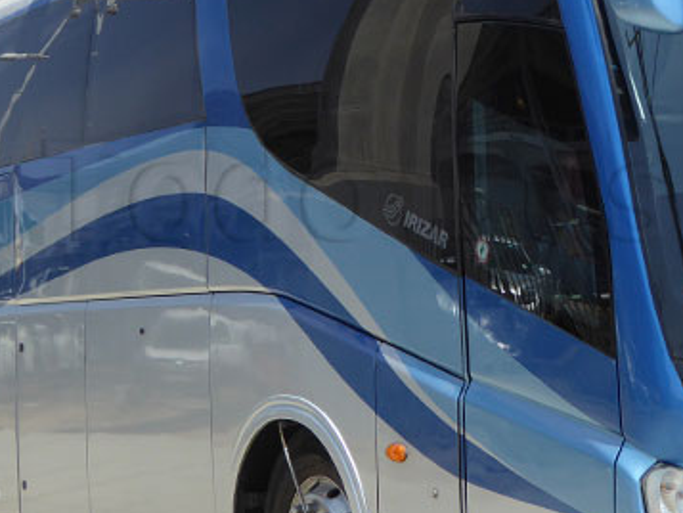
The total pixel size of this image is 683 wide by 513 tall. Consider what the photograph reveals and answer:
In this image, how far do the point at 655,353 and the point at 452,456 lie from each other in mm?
1196

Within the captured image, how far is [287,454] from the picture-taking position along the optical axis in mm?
8223

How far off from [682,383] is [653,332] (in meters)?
0.21

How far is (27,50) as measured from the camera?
11682mm

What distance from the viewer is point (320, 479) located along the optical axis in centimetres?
800

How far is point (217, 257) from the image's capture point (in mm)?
8789

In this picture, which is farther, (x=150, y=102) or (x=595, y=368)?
(x=150, y=102)

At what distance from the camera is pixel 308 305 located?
7936 mm

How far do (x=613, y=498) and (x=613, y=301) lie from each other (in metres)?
0.70

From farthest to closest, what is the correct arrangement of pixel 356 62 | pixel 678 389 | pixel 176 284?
pixel 176 284 > pixel 356 62 > pixel 678 389

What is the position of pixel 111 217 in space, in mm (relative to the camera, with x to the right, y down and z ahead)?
(-1324, -230, 10045)

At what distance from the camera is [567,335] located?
636 cm

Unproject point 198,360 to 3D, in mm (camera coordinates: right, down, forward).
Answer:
(-738, 537, 8986)

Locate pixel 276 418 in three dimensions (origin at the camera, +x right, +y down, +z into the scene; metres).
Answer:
(-0.30, 0.76, 8.20)

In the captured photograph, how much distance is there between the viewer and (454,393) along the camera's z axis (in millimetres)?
6899

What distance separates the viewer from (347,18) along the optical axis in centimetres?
781

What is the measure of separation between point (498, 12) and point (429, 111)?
0.56 meters

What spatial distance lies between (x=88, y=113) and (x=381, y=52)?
3.41 meters

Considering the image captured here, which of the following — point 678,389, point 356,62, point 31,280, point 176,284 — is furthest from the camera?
point 31,280

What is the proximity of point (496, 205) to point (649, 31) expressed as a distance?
961 millimetres

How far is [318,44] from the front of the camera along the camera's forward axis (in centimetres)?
799

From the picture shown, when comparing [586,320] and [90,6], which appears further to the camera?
[90,6]
